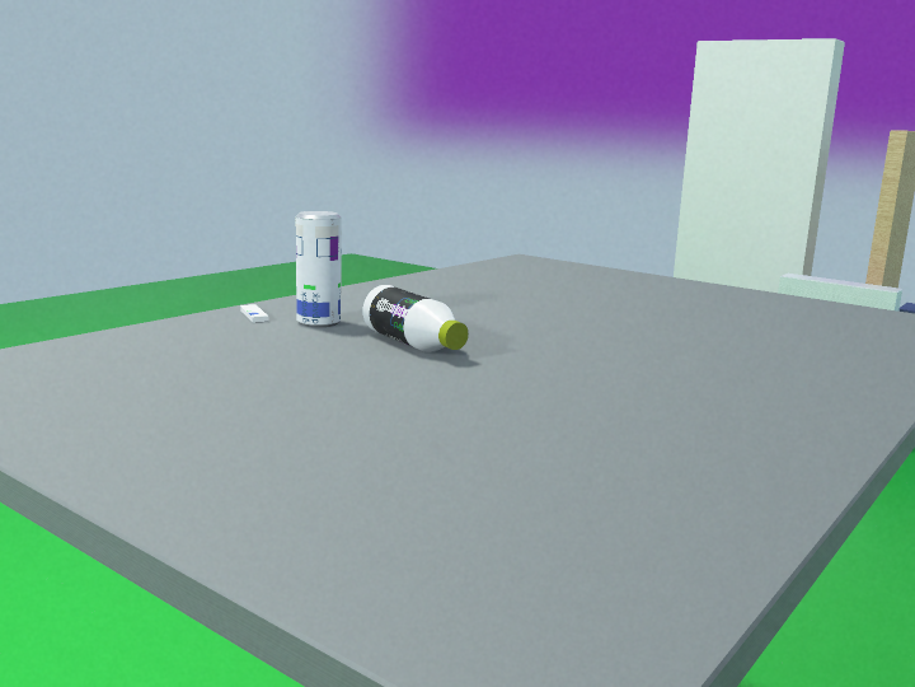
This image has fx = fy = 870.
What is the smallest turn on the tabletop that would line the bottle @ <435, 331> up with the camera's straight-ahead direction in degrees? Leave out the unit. 37
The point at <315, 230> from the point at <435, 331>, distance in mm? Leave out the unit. 204
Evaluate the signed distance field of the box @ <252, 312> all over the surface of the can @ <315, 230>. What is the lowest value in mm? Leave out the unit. 34
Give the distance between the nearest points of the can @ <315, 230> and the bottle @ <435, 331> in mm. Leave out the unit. 49
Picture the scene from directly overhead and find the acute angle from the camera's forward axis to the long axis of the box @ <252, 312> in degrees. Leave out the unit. 26
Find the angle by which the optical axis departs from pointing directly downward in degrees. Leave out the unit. 75
